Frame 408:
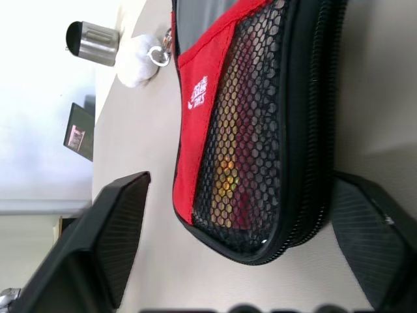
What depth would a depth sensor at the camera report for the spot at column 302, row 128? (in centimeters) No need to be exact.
9
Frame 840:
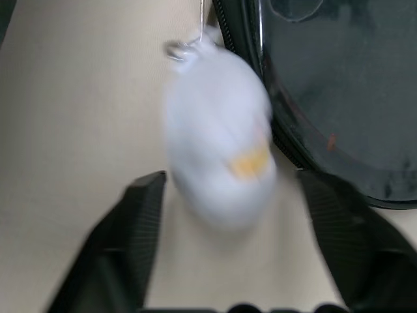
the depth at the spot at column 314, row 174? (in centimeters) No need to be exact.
9
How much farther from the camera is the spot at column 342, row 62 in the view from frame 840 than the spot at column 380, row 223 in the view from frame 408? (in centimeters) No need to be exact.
6
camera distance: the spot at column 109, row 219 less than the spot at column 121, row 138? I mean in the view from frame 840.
yes
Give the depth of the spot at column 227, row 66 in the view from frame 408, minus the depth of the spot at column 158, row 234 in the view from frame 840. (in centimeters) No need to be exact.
4
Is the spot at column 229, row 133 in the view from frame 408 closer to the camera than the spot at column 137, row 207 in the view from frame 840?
no
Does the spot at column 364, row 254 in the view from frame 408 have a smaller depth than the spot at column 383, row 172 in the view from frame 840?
yes
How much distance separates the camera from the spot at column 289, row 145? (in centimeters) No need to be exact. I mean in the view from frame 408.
9
